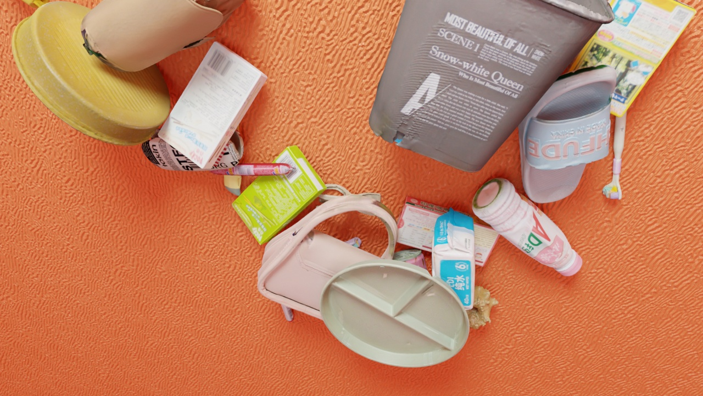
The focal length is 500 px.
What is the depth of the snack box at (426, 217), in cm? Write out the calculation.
Edges: (399, 217), (493, 247)
Actual size ≈ 15.8 cm
Size in the image = √((493 − 399)² + (247 − 217)²) = 99 px
Depth = focal length × actual size / size in the image = 500 × 15.8 / 99 = 79.8 cm
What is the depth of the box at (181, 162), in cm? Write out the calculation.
Edges: (144, 155), (243, 148)
Actual size ≈ 15.3 cm
Size in the image = √((243 − 144)² + (155 − 148)²) = 99 px
Depth = focal length × actual size / size in the image = 500 × 15.3 / 99 = 77.3 cm
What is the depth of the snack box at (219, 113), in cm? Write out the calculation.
Edges: (242, 57), (183, 155)
Actual size ≈ 15.8 cm
Size in the image = √((242 − 183)² + (155 − 57)²) = 114 px
Depth = focal length × actual size / size in the image = 500 × 15.8 / 114 = 69.3 cm
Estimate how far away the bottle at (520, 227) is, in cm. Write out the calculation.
Edges: (480, 188), (575, 273)
Actual size ≈ 19.3 cm
Size in the image = √((575 − 480)² + (273 − 188)²) = 127 px
Depth = focal length × actual size / size in the image = 500 × 19.3 / 127 = 76.0 cm
